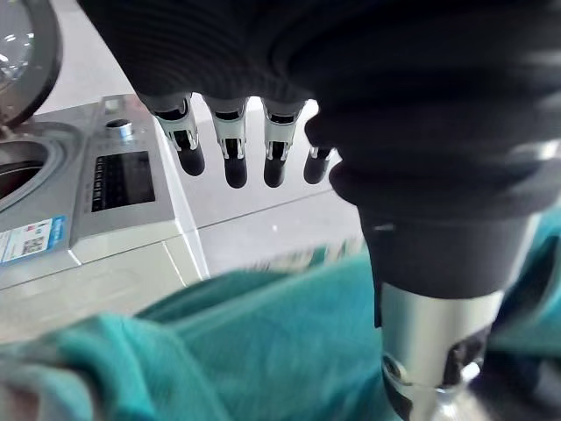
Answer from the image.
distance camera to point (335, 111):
0.059 m
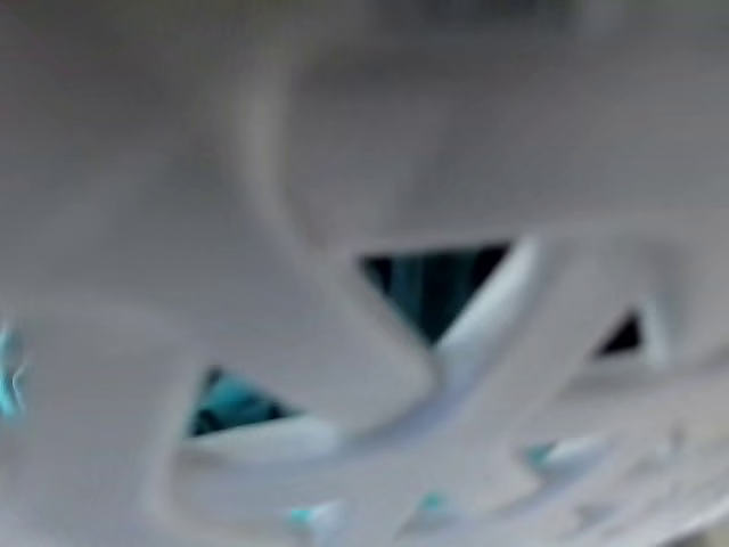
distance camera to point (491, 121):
0.044 m
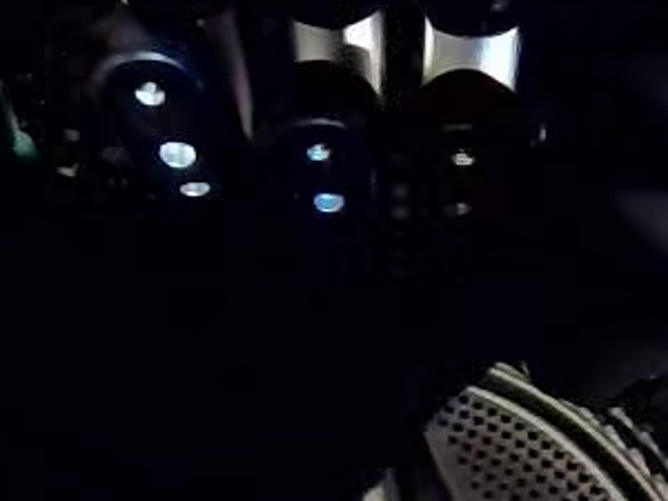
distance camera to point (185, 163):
0.094 m
